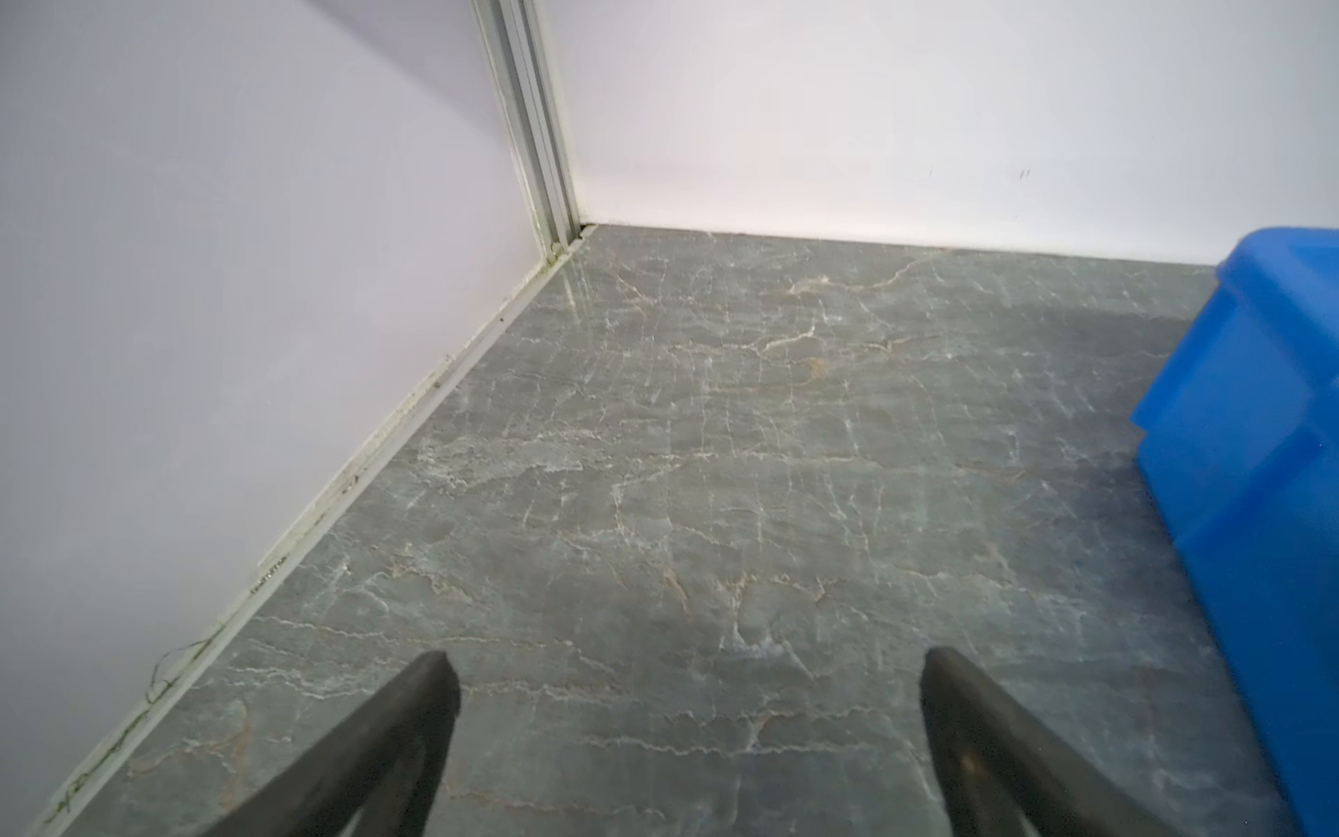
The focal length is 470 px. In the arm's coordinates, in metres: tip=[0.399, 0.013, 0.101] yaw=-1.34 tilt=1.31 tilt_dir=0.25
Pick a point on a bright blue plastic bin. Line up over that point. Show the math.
Bright blue plastic bin: at (1229, 455)
Going straight down, the gripper lands at: (694, 795)
Offset right in the picture ~ 0.191 m
Offset up in the picture ~ 0.073 m
Picture right, in the arm's axes = (cos(yaw), sin(yaw)) = (cos(-1.34), sin(-1.34)) = (0.229, -0.973)
Picture up, in the arm's axes = (-sin(yaw), cos(yaw)) = (0.973, 0.229)
Move = offset right * picture right + offset up * picture up = 0.191 * (0.229, -0.973) + 0.073 * (0.973, 0.229) = (0.115, -0.169) m
Goal = tip + move = (0.399, 0.013) + (0.115, -0.169) = (0.514, -0.156) m
Distance to move = sqrt(0.115**2 + (-0.169)**2) = 0.204 m
Lined up already (within 0.02 m)? 0.204 >= 0.02, so no
